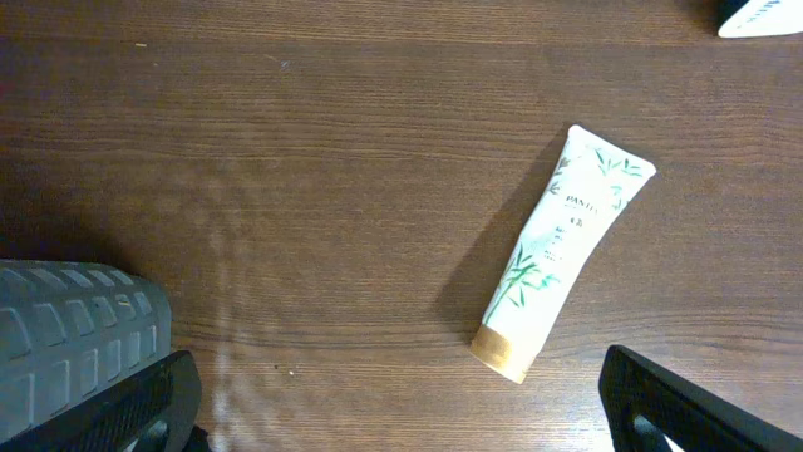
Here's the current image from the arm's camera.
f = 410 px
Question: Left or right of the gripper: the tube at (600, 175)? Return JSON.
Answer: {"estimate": "right"}

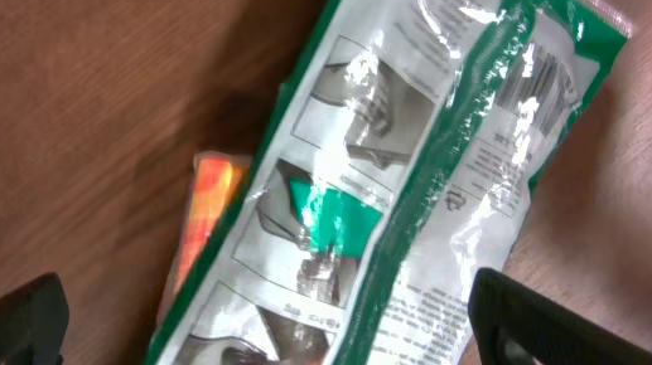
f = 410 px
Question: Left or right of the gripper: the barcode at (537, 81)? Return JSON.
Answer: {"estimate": "right"}

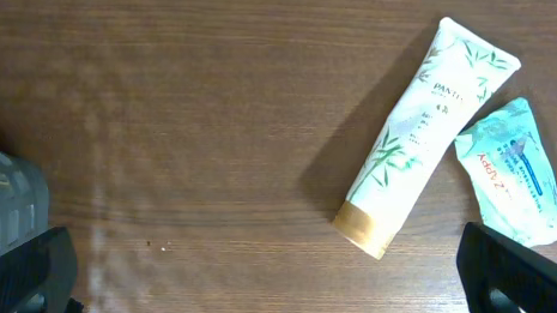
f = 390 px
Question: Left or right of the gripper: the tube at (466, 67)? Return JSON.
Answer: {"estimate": "right"}

